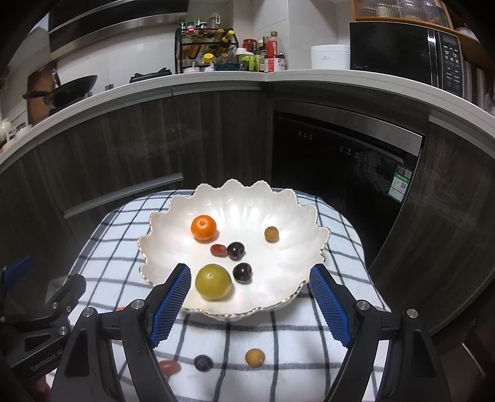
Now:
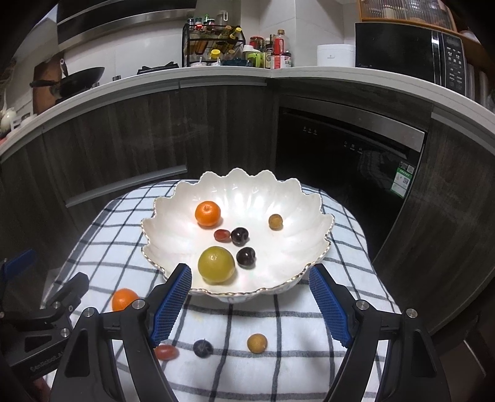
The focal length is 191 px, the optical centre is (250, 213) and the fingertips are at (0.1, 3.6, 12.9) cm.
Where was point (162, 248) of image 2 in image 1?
[160, 265]
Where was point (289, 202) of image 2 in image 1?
[285, 213]
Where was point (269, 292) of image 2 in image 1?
[265, 310]
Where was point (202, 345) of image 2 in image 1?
[202, 360]
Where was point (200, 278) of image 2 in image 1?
[197, 294]
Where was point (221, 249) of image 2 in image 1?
[217, 267]
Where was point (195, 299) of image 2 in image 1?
[194, 316]
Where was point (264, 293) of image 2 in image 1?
[260, 311]
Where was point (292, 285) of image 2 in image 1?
[287, 303]
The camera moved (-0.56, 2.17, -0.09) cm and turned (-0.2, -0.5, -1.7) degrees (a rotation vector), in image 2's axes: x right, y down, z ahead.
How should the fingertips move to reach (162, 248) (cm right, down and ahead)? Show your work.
In image 1: (160, 265)
Lens distortion: too large to triangulate
Depth: about 25.9 cm
Right of the camera: about -13.0 cm
Down from the camera: about 5.2 cm
From the fingertips = (right, down, depth) - fingertips = (-13.0, 5.2, 25.9) - (0.1, 3.6, 12.9) = (-13.1, 1.6, 13.0) cm
Between the fingers? no
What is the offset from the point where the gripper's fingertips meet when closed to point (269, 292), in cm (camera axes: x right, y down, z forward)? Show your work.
In image 1: (265, 310)
Lens distortion: too large to triangulate
Depth: about 18.9 cm
Right of the camera: about 2.1 cm
Down from the camera: about 8.4 cm
From the fingertips = (right, down, depth) - fingertips = (2.1, 8.4, 18.9) - (0.1, 3.6, 12.9) = (2.0, 4.8, 6.0) cm
Between the fingers? no
